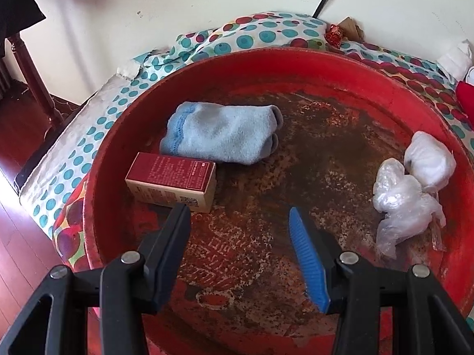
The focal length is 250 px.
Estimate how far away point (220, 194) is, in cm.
20.1
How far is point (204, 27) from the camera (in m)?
0.55
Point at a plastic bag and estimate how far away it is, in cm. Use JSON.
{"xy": [404, 203], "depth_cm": 14.6}
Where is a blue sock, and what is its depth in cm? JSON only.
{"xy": [223, 133], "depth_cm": 19.4}
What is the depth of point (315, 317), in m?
0.13
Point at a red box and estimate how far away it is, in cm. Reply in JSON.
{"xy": [172, 182], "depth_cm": 17.3}
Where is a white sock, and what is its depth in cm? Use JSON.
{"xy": [431, 162], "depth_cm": 15.9}
